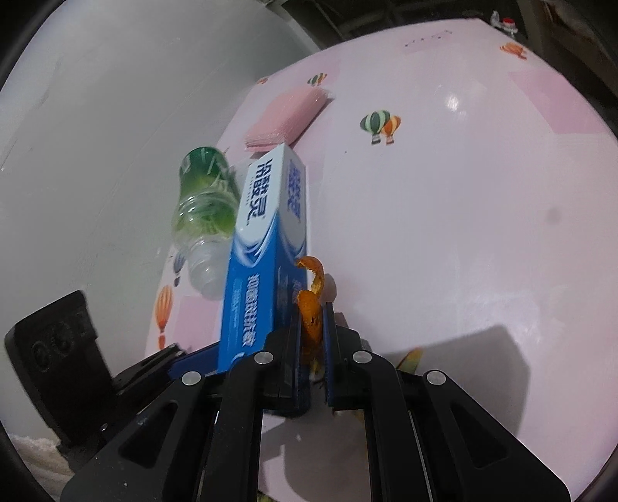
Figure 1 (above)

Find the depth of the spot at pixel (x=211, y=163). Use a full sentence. In this image, the depth of the spot at pixel (x=211, y=163) is roughly 0.231 m.
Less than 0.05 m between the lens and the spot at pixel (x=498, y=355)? no
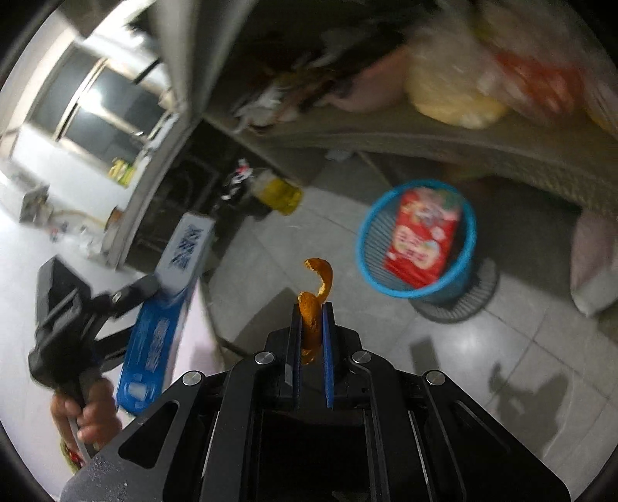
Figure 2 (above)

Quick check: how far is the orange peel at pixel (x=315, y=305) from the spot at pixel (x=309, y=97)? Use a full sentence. The Euclidean distance from the orange peel at pixel (x=315, y=305) to the spot at pixel (x=309, y=97) measures 0.412 m.
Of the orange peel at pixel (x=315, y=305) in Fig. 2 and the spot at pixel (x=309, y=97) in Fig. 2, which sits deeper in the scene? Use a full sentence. Comparing the orange peel at pixel (x=315, y=305) in Fig. 2 with the spot at pixel (x=309, y=97) in Fig. 2, the object at greater depth is the spot at pixel (x=309, y=97) in Fig. 2.
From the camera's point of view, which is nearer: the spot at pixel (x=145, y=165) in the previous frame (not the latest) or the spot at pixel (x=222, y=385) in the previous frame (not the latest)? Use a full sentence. From the camera's viewpoint, the closer of the spot at pixel (x=145, y=165) in the previous frame (not the latest) and the spot at pixel (x=222, y=385) in the previous frame (not the latest) is the spot at pixel (x=222, y=385) in the previous frame (not the latest).
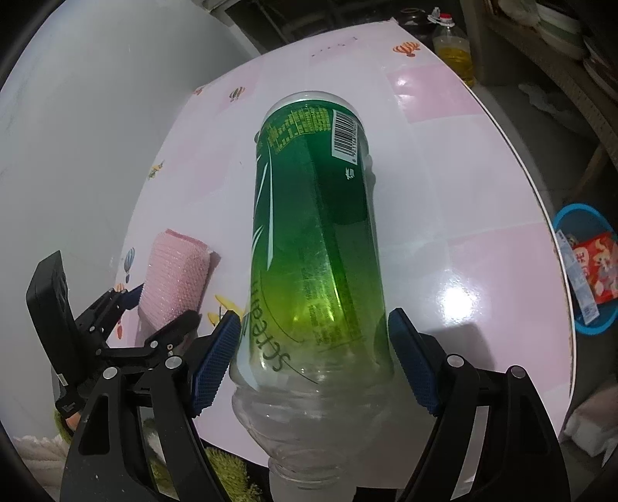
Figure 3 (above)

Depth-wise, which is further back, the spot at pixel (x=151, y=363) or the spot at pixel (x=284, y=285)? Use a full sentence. Of the spot at pixel (x=151, y=363) and the spot at pixel (x=284, y=285), the camera is farther from the spot at pixel (x=151, y=363).
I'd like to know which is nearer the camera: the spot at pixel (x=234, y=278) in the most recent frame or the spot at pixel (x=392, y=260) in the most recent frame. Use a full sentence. When the spot at pixel (x=234, y=278) in the most recent frame and the spot at pixel (x=392, y=260) in the most recent frame are compared by distance to the camera, the closer is the spot at pixel (x=392, y=260) in the most recent frame.
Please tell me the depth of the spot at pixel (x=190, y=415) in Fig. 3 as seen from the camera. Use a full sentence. From where the picture was taken, the spot at pixel (x=190, y=415) in Fig. 3 is about 0.056 m away.
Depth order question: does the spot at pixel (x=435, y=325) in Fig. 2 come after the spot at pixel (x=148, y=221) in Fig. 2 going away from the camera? no
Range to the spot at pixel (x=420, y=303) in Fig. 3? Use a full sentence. The range from the camera to the spot at pixel (x=420, y=303) in Fig. 3 is 0.120 m.
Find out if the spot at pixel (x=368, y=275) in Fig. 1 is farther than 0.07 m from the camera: yes
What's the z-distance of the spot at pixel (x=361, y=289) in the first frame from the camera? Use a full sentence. The camera sees the spot at pixel (x=361, y=289) in the first frame at a depth of 0.143 m.
